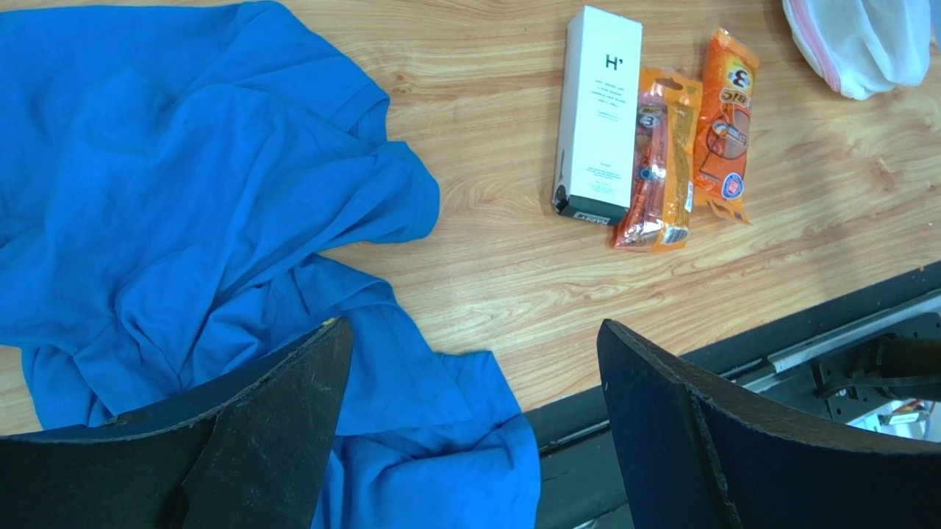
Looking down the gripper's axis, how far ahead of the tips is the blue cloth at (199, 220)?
13.1 cm
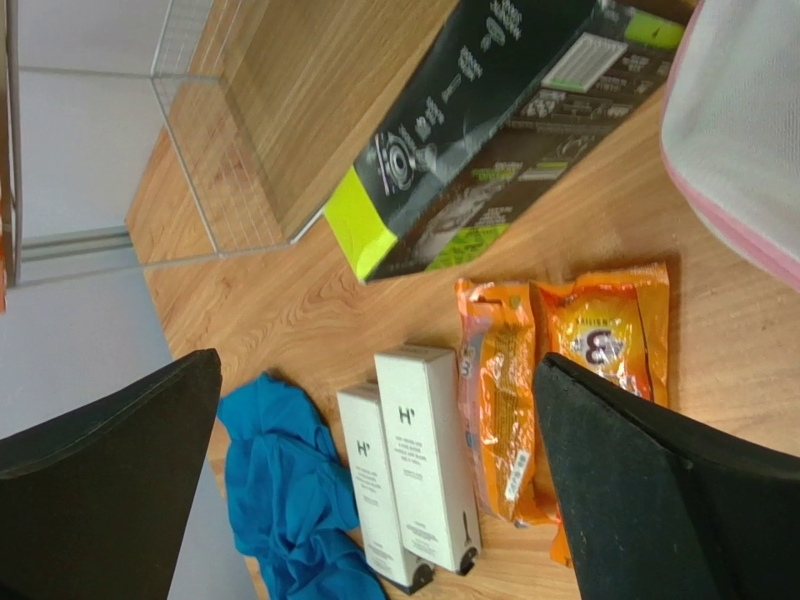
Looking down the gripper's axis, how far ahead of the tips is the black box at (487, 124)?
11.2 cm
